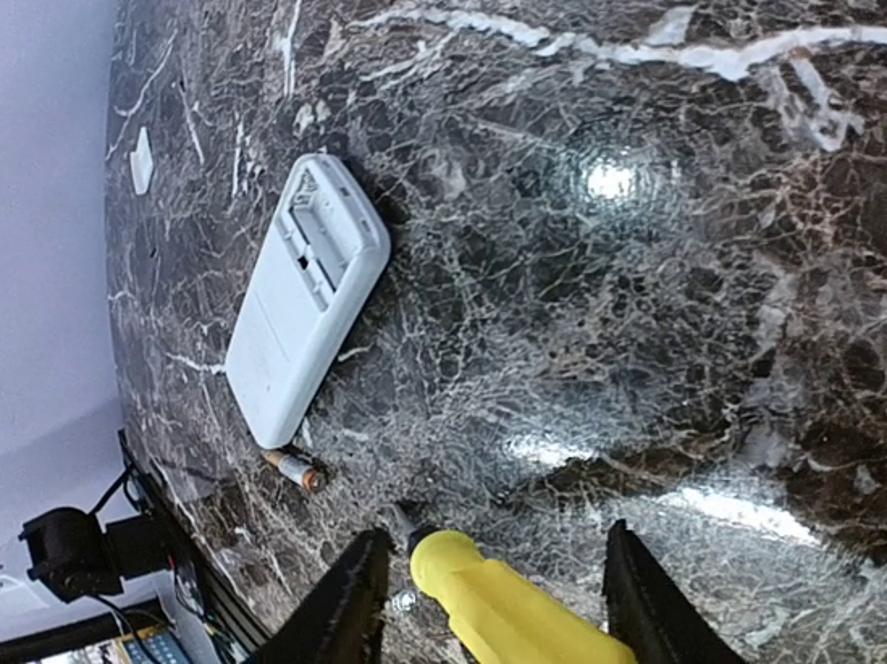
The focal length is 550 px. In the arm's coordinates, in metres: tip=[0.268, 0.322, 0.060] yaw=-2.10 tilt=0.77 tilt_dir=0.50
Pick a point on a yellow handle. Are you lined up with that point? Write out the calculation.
Yellow handle: pixel (503, 616)
Where the gripper would land if lowered vertically: (623, 470)
Gap right in the picture ≈ 0.004 m
Gap up in the picture ≈ -0.011 m
Picture right, in the arm's axes = (cos(yaw), sin(yaw)) = (cos(-2.10), sin(-2.10)) = (-0.505, -0.863)
Picture up, in the arm's axes = (-sin(yaw), cos(yaw)) = (0.863, -0.505)
Move = gap right · picture right + gap up · picture up = 0.004 · (-0.505, -0.863) + (-0.011) · (0.863, -0.505) = (-0.012, 0.002) m
New position = tip + move = (0.268, 0.322) + (-0.012, 0.002) = (0.256, 0.324) m
Length of the move = √((-0.012)² + 0.002²) = 0.012 m
Lined up (within 0.02 m)? 0.012 < 0.02, so yes
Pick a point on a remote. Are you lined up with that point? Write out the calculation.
Remote: pixel (301, 301)
Where the gripper would land if lowered vertically: (623, 470)
Gap right in the picture ≈ -0.116 m
Gap up in the picture ≈ 0.036 m
Picture right, in the arm's axes = (cos(yaw), sin(yaw)) = (cos(-2.10), sin(-2.10)) = (-0.505, -0.863)
Picture up, in the arm's axes = (-sin(yaw), cos(yaw)) = (0.863, -0.505)
Move = gap right · picture right + gap up · picture up = -0.116 · (-0.505, -0.863) + 0.036 · (0.863, -0.505) = (0.090, 0.082) m
New position = tip + move = (0.268, 0.322) + (0.090, 0.082) = (0.358, 0.404) m
Length of the move = √(0.090² + 0.082²) = 0.122 m
Lined up (within 0.02 m)? 0.122 ≥ 0.02, so no
